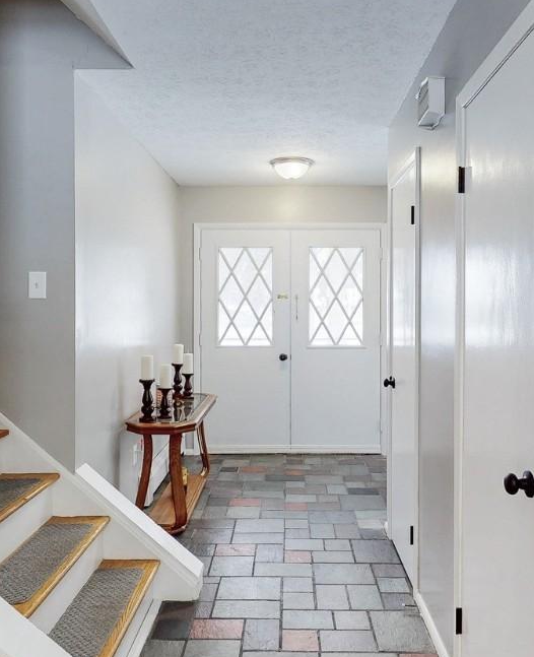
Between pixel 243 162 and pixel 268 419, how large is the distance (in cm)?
225

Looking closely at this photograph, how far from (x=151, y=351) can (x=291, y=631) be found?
2.34 meters

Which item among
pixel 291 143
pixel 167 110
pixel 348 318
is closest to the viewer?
pixel 167 110

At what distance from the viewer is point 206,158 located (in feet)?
14.1

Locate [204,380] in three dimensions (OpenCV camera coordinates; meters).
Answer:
(-0.56, 0.47, 5.36)

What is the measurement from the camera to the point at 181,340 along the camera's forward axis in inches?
211

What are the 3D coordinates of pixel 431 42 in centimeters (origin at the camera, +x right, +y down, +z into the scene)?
(65, -113, 237)

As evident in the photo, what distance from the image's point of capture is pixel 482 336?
1713mm

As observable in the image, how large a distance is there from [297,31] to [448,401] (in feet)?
4.95

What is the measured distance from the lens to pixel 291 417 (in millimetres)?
5338

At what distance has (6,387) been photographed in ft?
8.71

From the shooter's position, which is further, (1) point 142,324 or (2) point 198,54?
(1) point 142,324

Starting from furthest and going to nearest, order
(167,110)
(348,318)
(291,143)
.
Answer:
(348,318), (291,143), (167,110)

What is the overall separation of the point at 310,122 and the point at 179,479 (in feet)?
7.09

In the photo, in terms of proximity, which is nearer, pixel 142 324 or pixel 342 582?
pixel 342 582

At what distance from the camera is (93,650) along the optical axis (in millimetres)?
1895

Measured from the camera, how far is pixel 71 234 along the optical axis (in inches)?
104

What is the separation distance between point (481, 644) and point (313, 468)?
3137mm

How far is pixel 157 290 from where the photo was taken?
443 centimetres

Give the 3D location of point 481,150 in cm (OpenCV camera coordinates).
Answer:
(63, -52, 174)

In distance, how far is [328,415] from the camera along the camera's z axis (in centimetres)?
533

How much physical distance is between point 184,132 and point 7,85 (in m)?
1.19

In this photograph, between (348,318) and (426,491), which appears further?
(348,318)
